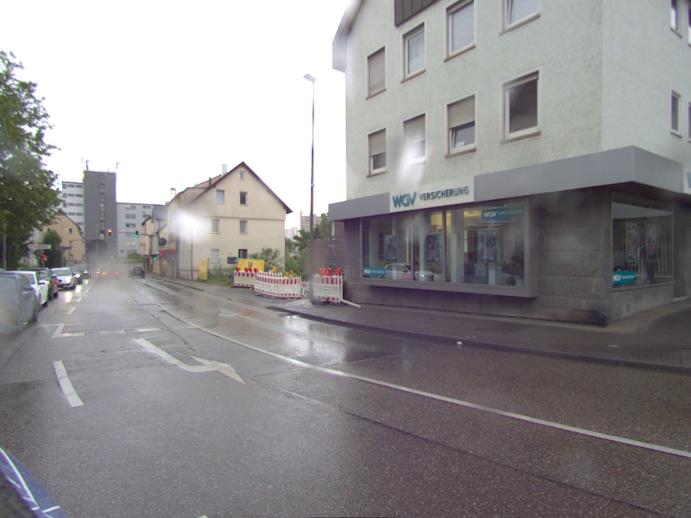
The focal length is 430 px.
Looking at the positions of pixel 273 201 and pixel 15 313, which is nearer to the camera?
pixel 15 313

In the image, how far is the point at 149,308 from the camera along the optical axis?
685 inches

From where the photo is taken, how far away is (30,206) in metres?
28.9

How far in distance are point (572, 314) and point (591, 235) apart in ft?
5.79

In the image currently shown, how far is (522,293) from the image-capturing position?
10210mm

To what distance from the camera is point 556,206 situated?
32.4 feet

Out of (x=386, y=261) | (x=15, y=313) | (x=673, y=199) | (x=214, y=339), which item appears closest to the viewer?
(x=15, y=313)

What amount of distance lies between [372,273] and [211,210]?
3164cm

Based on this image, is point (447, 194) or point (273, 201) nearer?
point (447, 194)

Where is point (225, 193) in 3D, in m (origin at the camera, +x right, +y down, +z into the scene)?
(-12.01, -6.42, 43.58)

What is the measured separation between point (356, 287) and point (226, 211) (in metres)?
30.5

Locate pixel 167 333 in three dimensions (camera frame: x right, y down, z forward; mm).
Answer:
(-4271, 1730, 10473)

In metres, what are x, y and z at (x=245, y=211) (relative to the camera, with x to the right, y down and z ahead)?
(-10.21, -4.72, 44.49)

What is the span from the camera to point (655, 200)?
10.6m

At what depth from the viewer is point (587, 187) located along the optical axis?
919cm

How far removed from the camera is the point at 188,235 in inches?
1792

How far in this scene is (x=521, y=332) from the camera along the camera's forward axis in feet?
34.6

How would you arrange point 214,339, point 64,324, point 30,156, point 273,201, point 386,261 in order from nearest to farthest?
point 64,324, point 386,261, point 30,156, point 214,339, point 273,201

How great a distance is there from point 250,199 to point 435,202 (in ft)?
116

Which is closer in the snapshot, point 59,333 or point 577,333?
point 577,333

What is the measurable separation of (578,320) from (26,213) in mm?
30258

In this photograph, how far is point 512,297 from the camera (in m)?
10.8

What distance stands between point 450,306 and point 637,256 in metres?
5.94
